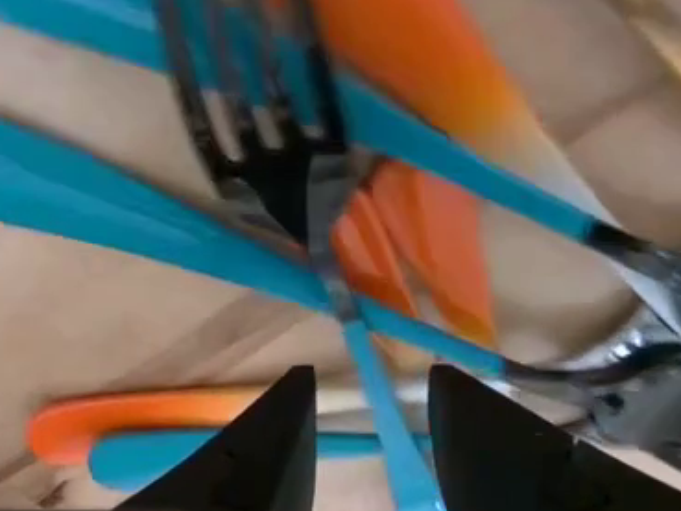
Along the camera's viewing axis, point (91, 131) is 4 in out.
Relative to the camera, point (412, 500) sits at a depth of 6 in.
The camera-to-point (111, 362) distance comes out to 5 in.
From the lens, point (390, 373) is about 5 in away.
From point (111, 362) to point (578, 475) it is 4 in.
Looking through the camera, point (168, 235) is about 4 in away.
